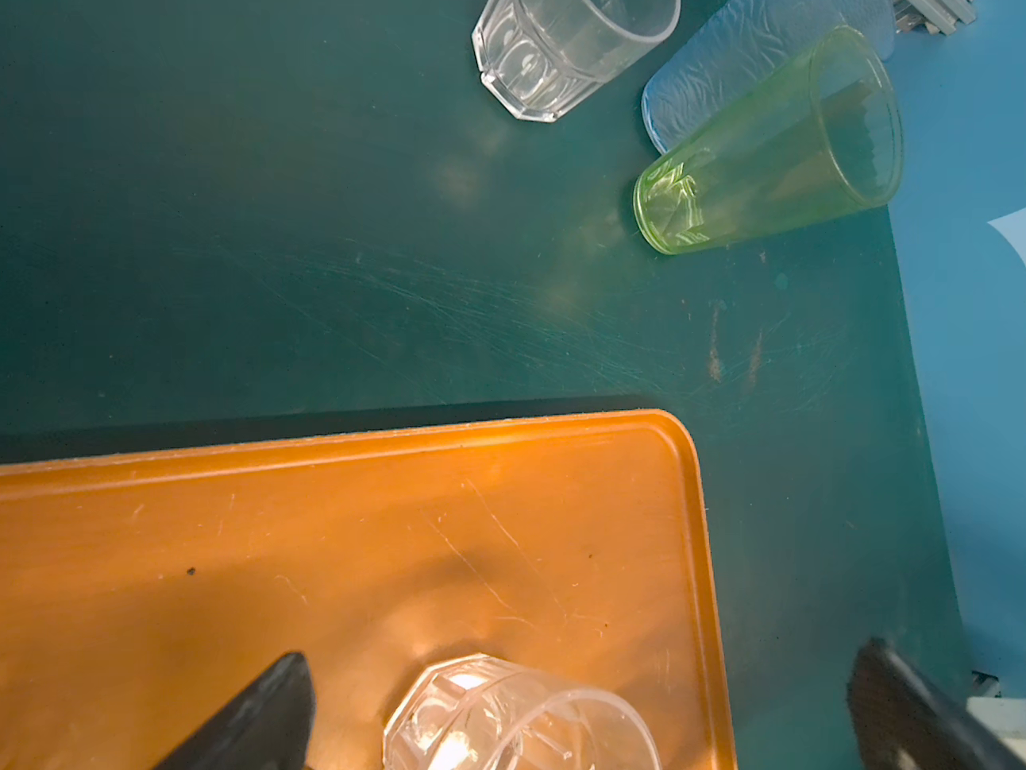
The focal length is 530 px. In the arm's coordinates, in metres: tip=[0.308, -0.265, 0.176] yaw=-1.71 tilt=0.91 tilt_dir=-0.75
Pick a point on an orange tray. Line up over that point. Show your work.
Orange tray: at (59, 606)
Going straight down, the gripper lands at: (343, 578)
Gap right in the image ≈ -0.086 m
Gap up in the image ≈ -0.002 m
Image right, in the arm's axes = (cos(yaw), sin(yaw)) = (cos(-1.71), sin(-1.71)) = (-0.139, -0.990)
Image up, in the arm's axes = (-sin(yaw), cos(yaw)) = (0.990, -0.139)
Move = gap right · image right + gap up · image up = -0.086 · (-0.139, -0.990) + (-0.002) · (0.990, -0.139) = (0.010, 0.085) m
Target = tip + move = (0.308, -0.265) + (0.010, 0.085) = (0.318, -0.180) m
Distance to move = √(0.010² + 0.085²) = 0.086 m
Already lined up (within 0.02 m)? 0.086 ≥ 0.02, so no
